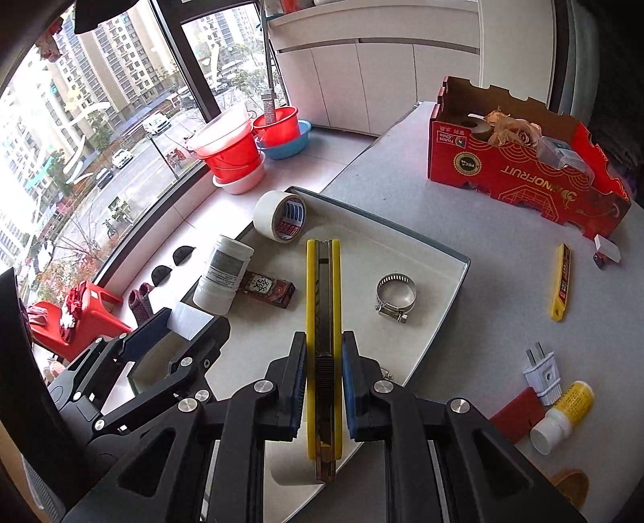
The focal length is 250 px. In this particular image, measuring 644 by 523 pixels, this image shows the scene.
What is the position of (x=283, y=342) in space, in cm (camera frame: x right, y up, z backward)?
(-3.6, -5.9, -20.7)

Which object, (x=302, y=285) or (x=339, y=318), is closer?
(x=339, y=318)

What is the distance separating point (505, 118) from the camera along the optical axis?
24.8 centimetres

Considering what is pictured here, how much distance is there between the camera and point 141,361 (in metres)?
0.191

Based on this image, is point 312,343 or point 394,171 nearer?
point 312,343

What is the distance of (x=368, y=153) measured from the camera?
335mm

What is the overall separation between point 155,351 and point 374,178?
0.330m

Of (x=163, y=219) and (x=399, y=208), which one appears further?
(x=163, y=219)

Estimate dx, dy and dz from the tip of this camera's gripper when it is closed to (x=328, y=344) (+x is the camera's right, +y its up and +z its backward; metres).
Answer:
(0.000, 0.005, 0.020)

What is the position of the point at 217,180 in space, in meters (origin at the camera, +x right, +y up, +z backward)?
(-0.592, 0.517, -1.203)

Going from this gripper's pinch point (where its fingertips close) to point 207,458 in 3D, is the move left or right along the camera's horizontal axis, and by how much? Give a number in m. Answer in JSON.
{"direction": "left", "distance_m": 0.038}

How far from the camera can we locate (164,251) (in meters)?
1.189

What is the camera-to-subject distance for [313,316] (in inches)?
4.32

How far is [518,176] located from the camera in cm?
20.1

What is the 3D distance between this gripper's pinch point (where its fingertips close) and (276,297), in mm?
101

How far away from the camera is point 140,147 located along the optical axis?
3.141 ft

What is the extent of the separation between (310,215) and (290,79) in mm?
1453

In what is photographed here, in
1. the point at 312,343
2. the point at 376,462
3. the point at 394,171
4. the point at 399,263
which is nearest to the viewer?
the point at 312,343

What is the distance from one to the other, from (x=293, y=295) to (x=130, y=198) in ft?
4.702

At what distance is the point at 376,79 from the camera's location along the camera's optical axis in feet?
2.901

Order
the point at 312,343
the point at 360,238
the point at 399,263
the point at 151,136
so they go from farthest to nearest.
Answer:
the point at 151,136
the point at 360,238
the point at 399,263
the point at 312,343

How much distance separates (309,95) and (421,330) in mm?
1525

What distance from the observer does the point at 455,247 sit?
225 millimetres

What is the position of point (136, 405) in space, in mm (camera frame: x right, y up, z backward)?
(-86, -60, -77)

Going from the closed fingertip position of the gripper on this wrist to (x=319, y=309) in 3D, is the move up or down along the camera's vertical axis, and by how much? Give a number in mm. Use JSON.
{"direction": "up", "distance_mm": 21}

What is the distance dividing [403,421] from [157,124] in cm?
157.7

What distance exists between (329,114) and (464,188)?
1.327 meters
